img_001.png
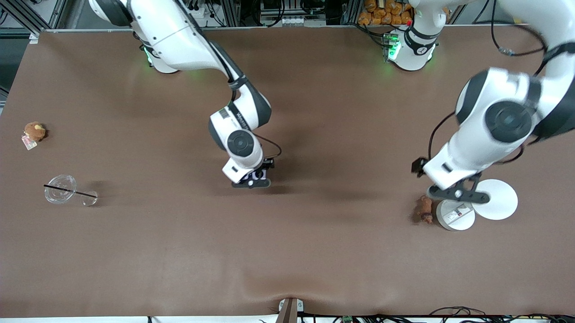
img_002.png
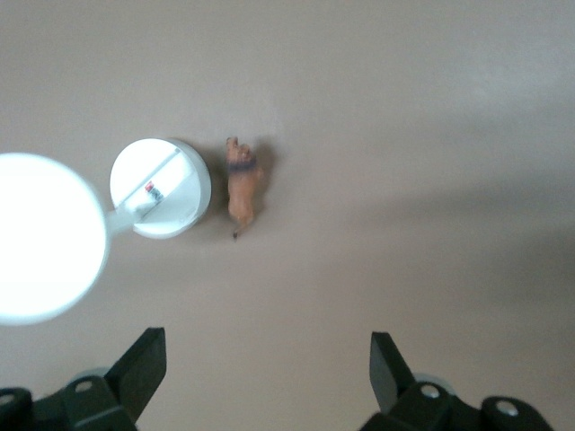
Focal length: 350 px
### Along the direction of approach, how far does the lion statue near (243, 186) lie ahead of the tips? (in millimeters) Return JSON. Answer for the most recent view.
{"result_mm": 226}

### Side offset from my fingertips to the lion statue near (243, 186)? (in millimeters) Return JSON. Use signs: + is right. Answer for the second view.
{"right_mm": -41}

